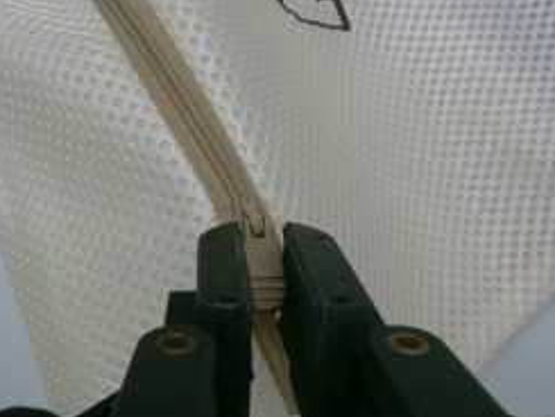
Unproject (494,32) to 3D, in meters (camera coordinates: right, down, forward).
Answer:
(0.077, -0.063, 0.190)

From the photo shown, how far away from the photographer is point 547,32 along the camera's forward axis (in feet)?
0.61

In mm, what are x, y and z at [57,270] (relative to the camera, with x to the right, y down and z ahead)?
(-56, 16, 120)

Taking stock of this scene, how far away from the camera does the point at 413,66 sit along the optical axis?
0.19m

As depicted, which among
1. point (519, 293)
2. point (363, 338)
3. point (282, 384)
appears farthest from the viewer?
point (519, 293)

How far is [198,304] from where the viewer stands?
0.240 feet

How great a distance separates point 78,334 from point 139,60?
67 mm

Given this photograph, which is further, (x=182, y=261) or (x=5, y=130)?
(x=5, y=130)

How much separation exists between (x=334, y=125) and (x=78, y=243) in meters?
0.09

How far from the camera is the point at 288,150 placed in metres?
0.12

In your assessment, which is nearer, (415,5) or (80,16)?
(80,16)

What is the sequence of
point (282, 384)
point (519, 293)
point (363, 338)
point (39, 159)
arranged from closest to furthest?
point (363, 338) → point (282, 384) → point (39, 159) → point (519, 293)

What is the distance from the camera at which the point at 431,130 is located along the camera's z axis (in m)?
0.18

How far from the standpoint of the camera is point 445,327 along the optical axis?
0.498 feet

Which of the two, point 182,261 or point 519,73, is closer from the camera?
point 182,261

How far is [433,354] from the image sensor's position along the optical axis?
6.9 cm

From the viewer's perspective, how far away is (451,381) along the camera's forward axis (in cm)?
6.4

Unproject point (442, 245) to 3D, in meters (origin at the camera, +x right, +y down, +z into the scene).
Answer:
(0.054, 0.013, 0.169)

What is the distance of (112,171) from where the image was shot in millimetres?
111

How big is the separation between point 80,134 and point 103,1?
3.1 centimetres

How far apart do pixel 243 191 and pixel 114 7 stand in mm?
52

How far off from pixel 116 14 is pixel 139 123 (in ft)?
0.09

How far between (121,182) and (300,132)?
0.176 ft
